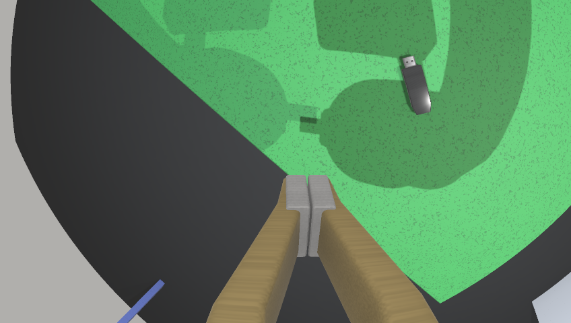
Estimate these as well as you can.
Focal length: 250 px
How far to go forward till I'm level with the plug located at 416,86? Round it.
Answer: Approx. 6 centimetres
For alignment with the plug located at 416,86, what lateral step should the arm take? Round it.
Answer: 8 centimetres right
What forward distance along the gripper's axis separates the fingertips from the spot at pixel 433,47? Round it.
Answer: Approx. 7 centimetres
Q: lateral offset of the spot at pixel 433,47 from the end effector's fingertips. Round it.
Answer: 9 centimetres right
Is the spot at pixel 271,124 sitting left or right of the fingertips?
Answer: Left
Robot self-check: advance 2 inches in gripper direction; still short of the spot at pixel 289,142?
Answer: Yes
